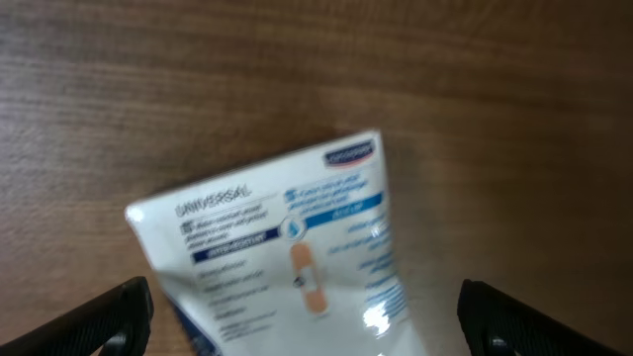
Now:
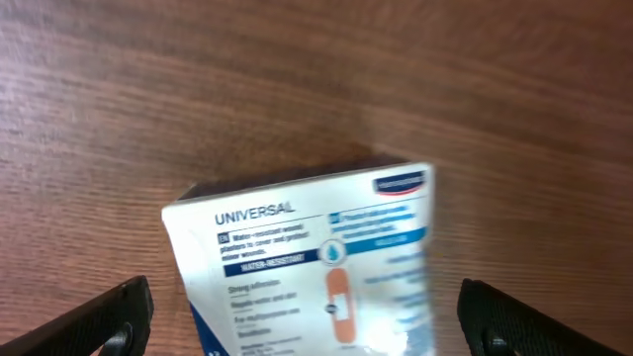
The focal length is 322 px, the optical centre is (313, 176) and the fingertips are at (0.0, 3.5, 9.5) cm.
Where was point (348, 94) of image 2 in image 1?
[302, 78]
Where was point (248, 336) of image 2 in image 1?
[224, 318]
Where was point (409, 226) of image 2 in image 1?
[364, 194]
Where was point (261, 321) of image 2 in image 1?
[234, 301]
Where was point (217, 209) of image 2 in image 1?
[176, 201]
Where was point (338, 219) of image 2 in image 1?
[294, 195]
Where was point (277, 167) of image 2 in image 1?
[242, 158]
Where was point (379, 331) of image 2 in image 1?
[349, 298]
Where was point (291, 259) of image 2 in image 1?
[254, 240]
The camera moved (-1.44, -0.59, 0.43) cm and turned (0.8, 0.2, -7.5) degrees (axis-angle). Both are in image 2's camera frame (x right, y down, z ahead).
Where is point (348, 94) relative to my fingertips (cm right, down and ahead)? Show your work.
Match in image 1: (302, 78)
Lens distortion: small
With the camera's turn undone = (302, 78) rotated by (-0.8, -0.2, 7.5) degrees = (313, 82)
Shift in x = 313 − 348 = -35 px
Pixels from centre = 313 − 313 = 0 px
Depth = (focal length × move right − pixels from centre × move ahead) / shift = (322 × (-1.44) − 0 × 0.43) / (-35) = (-463.68 − 0) / (-35) = -463.68 / (-35) = 13.2 cm
Right of the camera = (x − centre x) × depth / focal length = (348 − 313) × 13.2 / 322 = 1.4 cm
Down from the camera = (y − centre y) × depth / focal length = (94 − 176) × 13.2 / 322 = -3.4 cm
Offset = (right, down, depth) − fingertips = (1.4, -3.4, 13.2) − (0.0, 3.5, 9.5) = (1.4, -6.9, 3.7) cm
Is that point where the fingertips would close? no
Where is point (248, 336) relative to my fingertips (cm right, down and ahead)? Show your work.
Match in image 1: (224, 318)
Lens distortion: small
With the camera's turn undone = (224, 318) rotated by (-0.8, -0.2, 7.5) degrees = (204, 311)
Shift in x = 204 − 248 = -44 px
Pixels from centre = 204 − 313 = -109 px
Depth = (focal length × move right − pixels from centre × move ahead) / shift = (322 × (-1.44) − (-109) × 0.43) / (-44) = (-463.68 − (-46.87)) / (-44) = -416.81 / (-44) = 9.5 cm
Right of the camera = (x − centre x) × depth / focal length = (248 − 313) × 9.5 / 322 = -1.9 cm
Down from the camera = (y − centre y) × depth / focal length = (336 − 176) × 9.5 / 322 = 4.7 cm
Offset = (right, down, depth) − fingertips = (-1.9, 4.7, 9.5) − (0.0, 3.5, 9.5) = (-1.9, 1.2, 0.0) cm
Is that point where the fingertips would close? maybe
